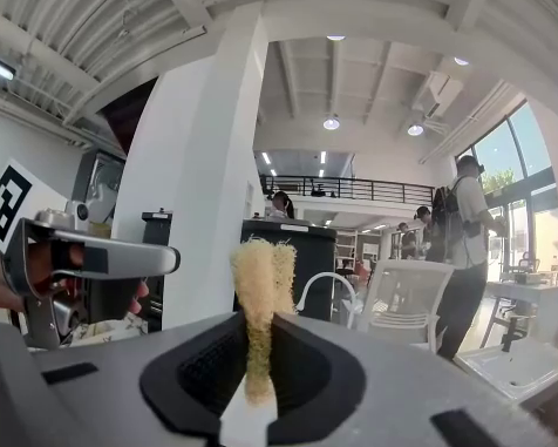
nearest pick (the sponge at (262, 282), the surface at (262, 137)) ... The sponge at (262, 282).
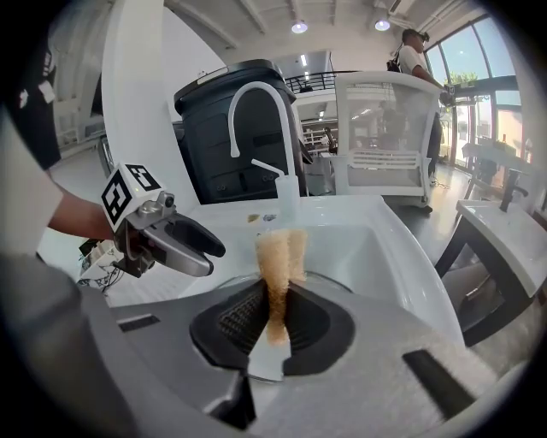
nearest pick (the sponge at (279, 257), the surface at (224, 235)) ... The sponge at (279, 257).
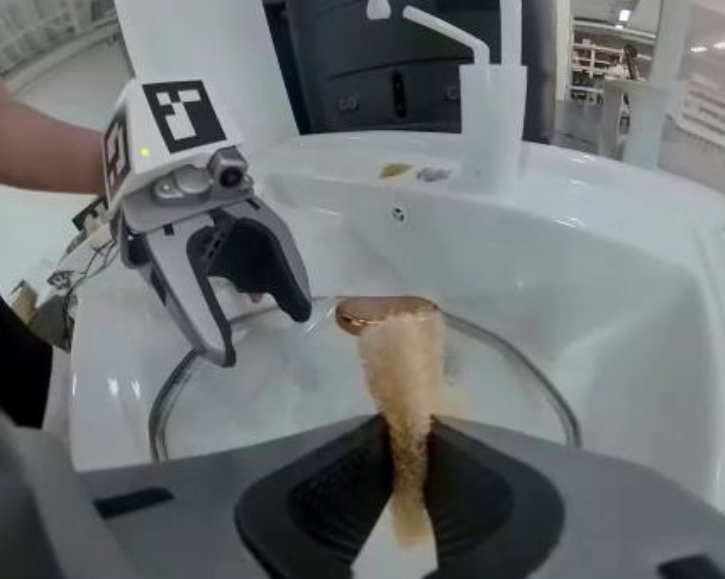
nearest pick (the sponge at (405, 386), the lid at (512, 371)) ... The sponge.
